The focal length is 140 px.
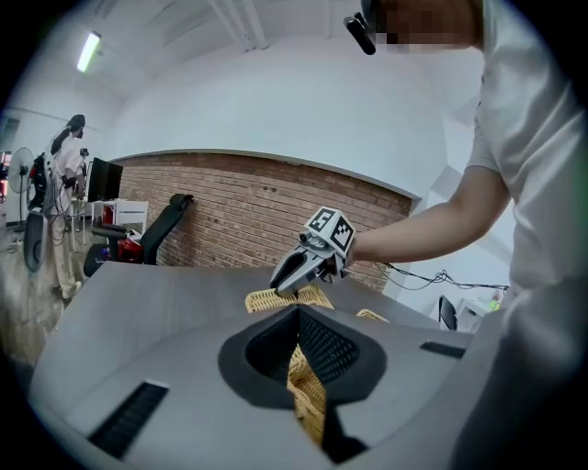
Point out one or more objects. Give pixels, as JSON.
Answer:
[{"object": "wicker wall", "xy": [309, 394]}]

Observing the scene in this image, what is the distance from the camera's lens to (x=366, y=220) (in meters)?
0.939

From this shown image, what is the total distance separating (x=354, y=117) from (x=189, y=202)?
1467mm

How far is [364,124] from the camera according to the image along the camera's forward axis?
737 millimetres

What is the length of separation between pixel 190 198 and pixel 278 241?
866 millimetres

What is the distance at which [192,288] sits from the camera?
0.363m

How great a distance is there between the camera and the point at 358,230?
956 millimetres

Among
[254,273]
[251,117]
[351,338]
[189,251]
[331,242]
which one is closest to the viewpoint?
[351,338]

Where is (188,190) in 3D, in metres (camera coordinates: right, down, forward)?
(-1.003, -0.429, 1.102)

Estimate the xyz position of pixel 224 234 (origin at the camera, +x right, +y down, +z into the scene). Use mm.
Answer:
(-584, -7, 1093)

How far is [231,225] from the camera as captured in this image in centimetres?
107.6

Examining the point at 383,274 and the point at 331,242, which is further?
the point at 383,274

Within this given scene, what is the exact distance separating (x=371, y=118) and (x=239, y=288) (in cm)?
127.1

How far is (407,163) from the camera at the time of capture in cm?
72.5

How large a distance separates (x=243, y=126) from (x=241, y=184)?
453 millimetres

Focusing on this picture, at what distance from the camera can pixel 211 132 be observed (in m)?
0.890

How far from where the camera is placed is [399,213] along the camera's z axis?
0.894 metres

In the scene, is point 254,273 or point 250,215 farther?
point 250,215
